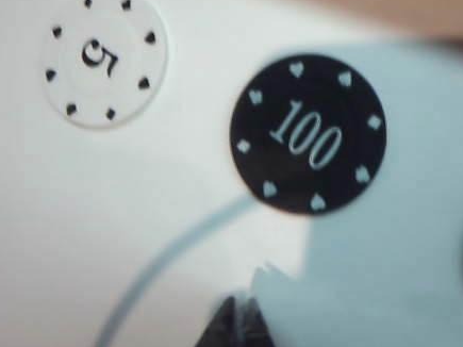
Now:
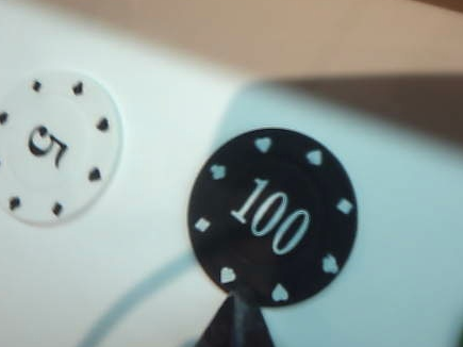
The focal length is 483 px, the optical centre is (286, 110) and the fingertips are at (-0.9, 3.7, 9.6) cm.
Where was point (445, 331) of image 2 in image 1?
[460, 222]
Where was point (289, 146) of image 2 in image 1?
[322, 70]
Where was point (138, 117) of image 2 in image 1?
[183, 34]
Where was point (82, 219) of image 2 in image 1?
[133, 124]
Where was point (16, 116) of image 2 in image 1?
[69, 30]
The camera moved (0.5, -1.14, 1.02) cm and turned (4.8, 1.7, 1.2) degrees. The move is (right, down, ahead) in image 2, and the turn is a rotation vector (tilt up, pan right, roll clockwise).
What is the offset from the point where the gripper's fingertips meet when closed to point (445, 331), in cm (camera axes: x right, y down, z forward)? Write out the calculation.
Match in image 1: (460, 222)
Lens distortion: small
Without the rotation = (460, 222) rotated by (-4.8, -1.7, -1.2) degrees = (451, 261)
Shift in y = 261 - 331 = -70 px
Pixels from centre = 261 - 110 = 151 px
Depth = (focal length * move down - pixels from centre * move ahead) / shift = (483 * (-1.14) - 151 * 1.02) / (-70) = (-550.62 - 154.02) / (-70) = -704.64 / (-70) = 10.1 cm
Right of the camera = (x - centre x) * depth / focal length = (445 - 286) * 10.1 / 483 = 3.3 cm
Down from the camera = (y - centre y) * depth / focal length = (331 - 110) * 10.1 / 483 = 4.6 cm
From the fingertips = (right, down, depth) - fingertips = (3.3, 4.6, 10.1) - (-0.9, 3.7, 9.6) = (4.2, 0.9, 0.5) cm
Is that point where the fingertips would close? maybe
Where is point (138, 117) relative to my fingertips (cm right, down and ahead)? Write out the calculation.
Match in image 1: (183, 34)
Lens distortion: small
Without the rotation = (183, 34) rotated by (-4.8, -1.7, -1.2) degrees = (168, 77)
Shift in y = 77 - 117 = -40 px
Pixels from centre = 77 - 110 = -33 px
Depth = (focal length * move down - pixels from centre * move ahead) / shift = (483 * (-1.14) - (-33) * 1.02) / (-40) = (-550.62 - (-33.66)) / (-40) = -516.96 / (-40) = 12.9 cm
Right of the camera = (x - centre x) * depth / focal length = (138 - 286) * 12.9 / 483 = -4.0 cm
Down from the camera = (y - centre y) * depth / focal length = (117 - 110) * 12.9 / 483 = 0.2 cm
From the fingertips = (right, down, depth) - fingertips = (-4.0, 0.2, 12.9) - (-0.9, 3.7, 9.6) = (-3.1, -3.5, 3.3) cm
Is that point where the fingertips would close? no
